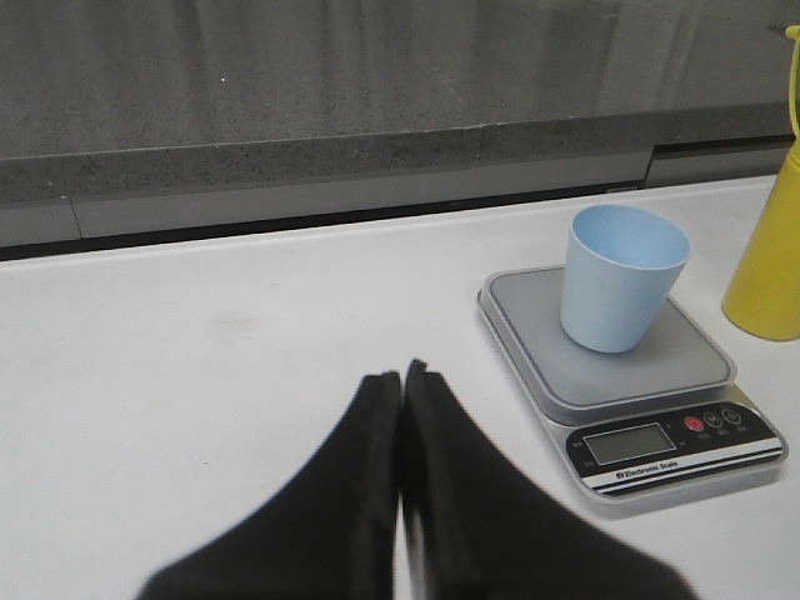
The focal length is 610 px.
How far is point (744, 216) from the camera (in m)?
0.655
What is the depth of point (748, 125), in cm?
67.3
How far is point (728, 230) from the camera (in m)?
0.633
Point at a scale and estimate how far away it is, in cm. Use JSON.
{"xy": [651, 421], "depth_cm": 40.0}
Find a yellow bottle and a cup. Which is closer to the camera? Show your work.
Yellow bottle: at (763, 299), depth ≈ 48.7 cm
Cup: at (626, 250), depth ≈ 42.9 cm
Depths: 42.9 < 48.7
Closer to the camera: cup
